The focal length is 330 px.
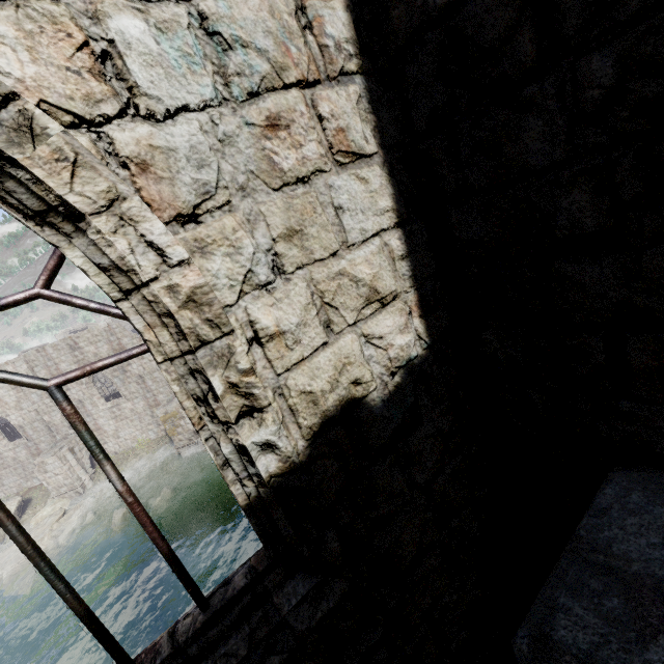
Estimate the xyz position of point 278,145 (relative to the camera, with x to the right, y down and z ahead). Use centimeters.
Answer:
(-26, -92, 163)

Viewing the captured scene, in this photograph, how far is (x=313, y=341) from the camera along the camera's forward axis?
177 cm

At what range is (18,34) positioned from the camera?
1.13m

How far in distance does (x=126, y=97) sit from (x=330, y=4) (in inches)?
48.8

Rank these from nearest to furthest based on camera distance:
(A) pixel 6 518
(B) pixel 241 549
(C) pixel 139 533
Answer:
(A) pixel 6 518, (B) pixel 241 549, (C) pixel 139 533

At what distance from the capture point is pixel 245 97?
1.54 metres

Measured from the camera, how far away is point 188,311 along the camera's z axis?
55.8 inches

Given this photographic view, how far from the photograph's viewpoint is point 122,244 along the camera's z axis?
4.23 feet

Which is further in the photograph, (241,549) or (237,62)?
(241,549)

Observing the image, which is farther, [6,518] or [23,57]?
[6,518]

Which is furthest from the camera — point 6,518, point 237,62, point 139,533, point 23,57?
point 139,533

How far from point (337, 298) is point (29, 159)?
1345 mm

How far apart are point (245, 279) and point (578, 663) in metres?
2.02

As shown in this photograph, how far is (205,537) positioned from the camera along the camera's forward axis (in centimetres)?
1653

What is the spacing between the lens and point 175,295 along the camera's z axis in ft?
4.56

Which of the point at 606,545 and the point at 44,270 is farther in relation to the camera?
the point at 606,545

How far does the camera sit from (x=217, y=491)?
19.2m

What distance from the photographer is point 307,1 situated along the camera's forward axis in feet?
5.56

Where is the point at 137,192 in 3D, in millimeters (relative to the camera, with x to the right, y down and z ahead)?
(-776, -557, 1325)

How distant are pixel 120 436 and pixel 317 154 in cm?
3105

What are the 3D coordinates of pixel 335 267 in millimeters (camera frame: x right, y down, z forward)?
(20, -358, 1831)

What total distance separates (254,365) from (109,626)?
2005 centimetres

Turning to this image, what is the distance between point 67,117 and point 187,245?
0.57m
